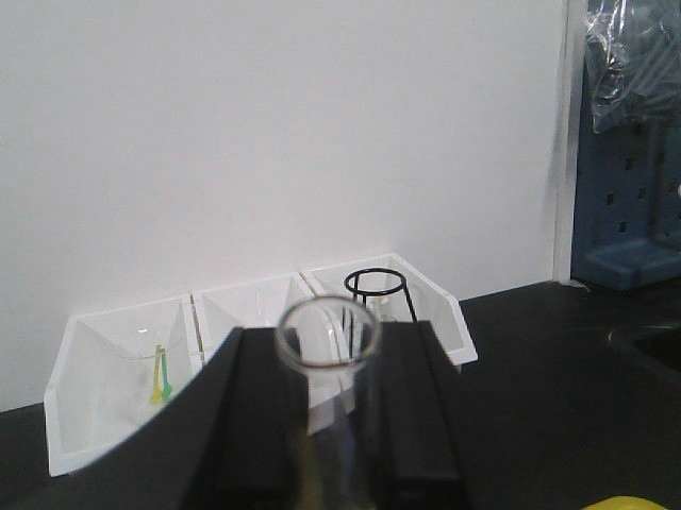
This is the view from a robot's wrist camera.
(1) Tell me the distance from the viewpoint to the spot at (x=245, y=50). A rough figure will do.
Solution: Looks like 67 centimetres.
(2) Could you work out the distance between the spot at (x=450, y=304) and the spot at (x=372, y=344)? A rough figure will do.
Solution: ~57 centimetres
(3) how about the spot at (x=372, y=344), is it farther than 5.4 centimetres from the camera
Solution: yes
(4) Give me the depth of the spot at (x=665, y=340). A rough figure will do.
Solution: 74 centimetres.
